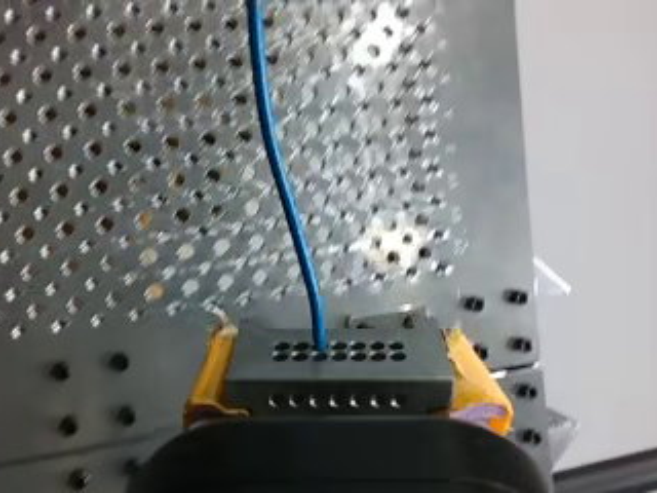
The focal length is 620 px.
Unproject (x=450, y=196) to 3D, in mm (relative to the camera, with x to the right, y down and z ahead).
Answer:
(74, -31, 378)

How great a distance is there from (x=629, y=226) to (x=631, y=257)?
2.2cm

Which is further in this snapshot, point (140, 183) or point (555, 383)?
point (555, 383)

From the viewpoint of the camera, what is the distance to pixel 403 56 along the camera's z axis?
366 mm

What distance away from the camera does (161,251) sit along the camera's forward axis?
13.48 inches

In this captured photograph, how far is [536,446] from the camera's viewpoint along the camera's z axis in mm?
390

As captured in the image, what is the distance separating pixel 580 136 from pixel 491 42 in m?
0.092

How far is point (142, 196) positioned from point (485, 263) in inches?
8.19

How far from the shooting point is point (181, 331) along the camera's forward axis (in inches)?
13.64

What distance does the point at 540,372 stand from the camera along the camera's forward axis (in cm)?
39.3

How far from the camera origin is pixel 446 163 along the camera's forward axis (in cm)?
37.6

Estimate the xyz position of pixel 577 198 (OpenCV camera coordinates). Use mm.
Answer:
(168, -32, 419)

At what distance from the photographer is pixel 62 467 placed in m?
0.336

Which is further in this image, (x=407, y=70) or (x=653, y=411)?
(x=653, y=411)

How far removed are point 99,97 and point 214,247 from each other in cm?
9.9

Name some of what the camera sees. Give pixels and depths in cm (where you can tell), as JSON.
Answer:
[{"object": "perforated bench", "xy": [46, 155], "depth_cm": 32.9}, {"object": "blue cable", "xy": [288, 206]}]

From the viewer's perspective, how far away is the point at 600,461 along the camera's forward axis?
0.454m

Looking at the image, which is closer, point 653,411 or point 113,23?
point 113,23
